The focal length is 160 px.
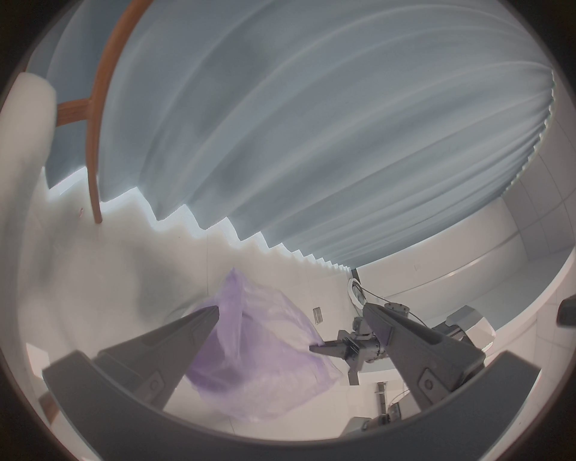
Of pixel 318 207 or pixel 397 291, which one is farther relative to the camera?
pixel 397 291

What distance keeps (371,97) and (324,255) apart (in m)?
1.169

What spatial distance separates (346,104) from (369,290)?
2371mm

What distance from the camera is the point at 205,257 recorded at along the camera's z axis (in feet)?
1.853

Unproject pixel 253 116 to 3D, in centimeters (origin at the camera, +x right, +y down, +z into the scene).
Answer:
(-7.3, -24.4, 27.9)

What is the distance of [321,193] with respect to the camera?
512 millimetres

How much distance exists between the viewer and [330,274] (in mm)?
1495

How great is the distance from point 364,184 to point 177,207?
2.378 feet

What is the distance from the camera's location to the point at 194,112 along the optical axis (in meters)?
0.232

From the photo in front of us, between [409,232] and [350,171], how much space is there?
3.800 feet

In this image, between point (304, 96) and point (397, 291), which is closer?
point (304, 96)

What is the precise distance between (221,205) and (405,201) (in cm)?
88.7

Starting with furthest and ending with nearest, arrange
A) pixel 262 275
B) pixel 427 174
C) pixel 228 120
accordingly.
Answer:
1. pixel 262 275
2. pixel 427 174
3. pixel 228 120

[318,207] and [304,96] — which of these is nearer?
[304,96]

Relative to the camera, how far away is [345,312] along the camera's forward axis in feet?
4.784

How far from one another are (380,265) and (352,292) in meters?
0.644

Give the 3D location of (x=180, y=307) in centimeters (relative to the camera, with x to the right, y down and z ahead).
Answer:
(-35.0, 24.8, 41.2)

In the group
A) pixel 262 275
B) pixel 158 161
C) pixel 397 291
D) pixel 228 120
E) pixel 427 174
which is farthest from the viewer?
pixel 397 291

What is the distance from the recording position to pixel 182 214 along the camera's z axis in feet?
1.806

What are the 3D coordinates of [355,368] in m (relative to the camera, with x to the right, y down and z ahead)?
(0.119, 0.241, 0.203)

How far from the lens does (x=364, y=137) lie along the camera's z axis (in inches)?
15.49

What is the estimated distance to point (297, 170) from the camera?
0.508 meters

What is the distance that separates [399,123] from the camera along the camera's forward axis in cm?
34.4
